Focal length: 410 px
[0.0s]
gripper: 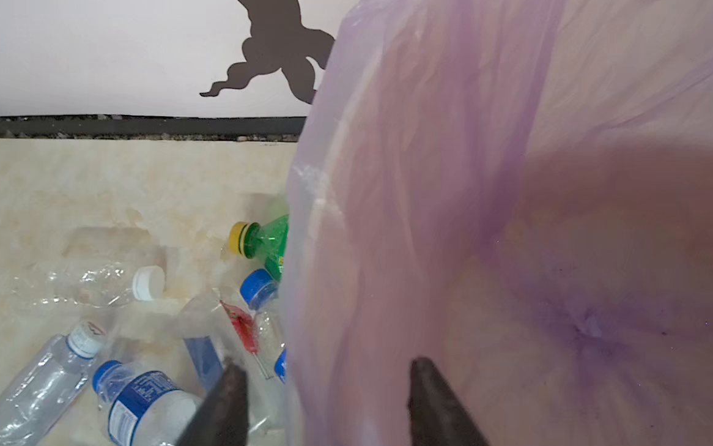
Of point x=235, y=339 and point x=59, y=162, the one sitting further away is point x=59, y=162.
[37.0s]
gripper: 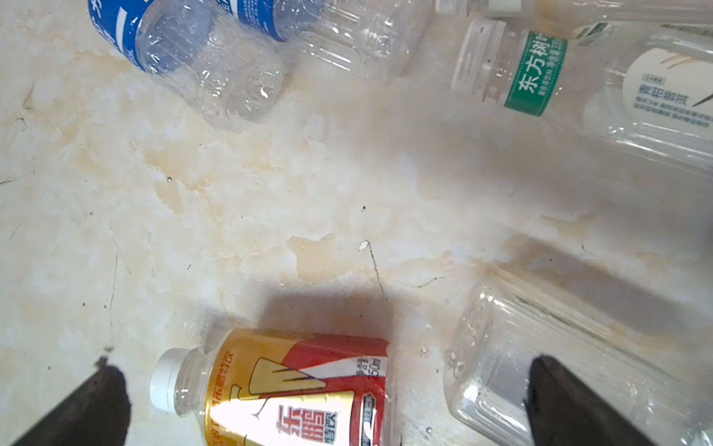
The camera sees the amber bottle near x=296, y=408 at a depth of 21.1 cm.
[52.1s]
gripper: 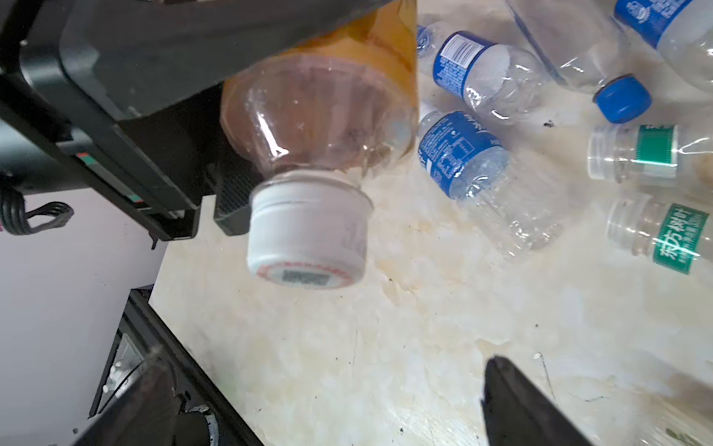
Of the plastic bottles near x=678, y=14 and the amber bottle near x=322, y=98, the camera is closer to the amber bottle.
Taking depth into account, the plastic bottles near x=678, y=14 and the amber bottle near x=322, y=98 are 29.9 cm apart.
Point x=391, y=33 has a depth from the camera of 10.6 cm.
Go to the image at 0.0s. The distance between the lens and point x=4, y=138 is 56.7 cm.
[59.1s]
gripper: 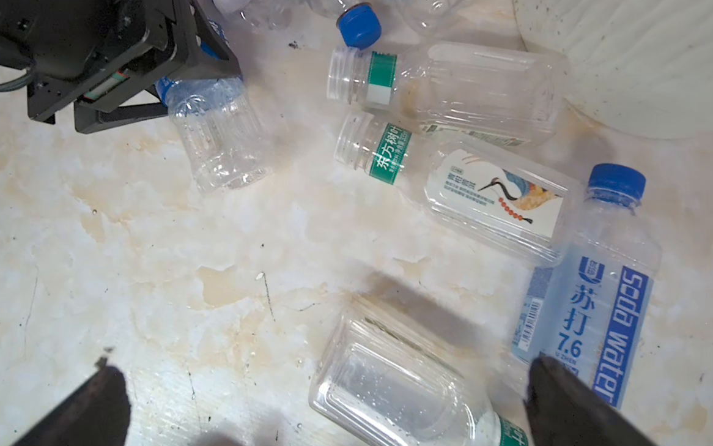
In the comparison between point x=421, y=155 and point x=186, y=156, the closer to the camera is point x=421, y=155.
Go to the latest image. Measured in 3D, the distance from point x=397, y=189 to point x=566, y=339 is 14.1 cm.
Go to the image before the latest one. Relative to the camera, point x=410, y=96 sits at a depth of 11.2 cm.
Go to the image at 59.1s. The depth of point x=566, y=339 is 27.5 cm.
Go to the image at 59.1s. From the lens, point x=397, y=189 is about 33.1 cm away.
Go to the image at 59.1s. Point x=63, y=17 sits 17.7 cm from the camera.
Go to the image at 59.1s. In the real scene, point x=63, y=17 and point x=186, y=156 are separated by 15.3 cm, point to point.
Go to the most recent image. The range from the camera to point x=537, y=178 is 27.4 cm.
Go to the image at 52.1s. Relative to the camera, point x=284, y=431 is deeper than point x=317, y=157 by 40.0 cm.
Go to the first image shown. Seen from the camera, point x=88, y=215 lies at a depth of 48.9 cm.
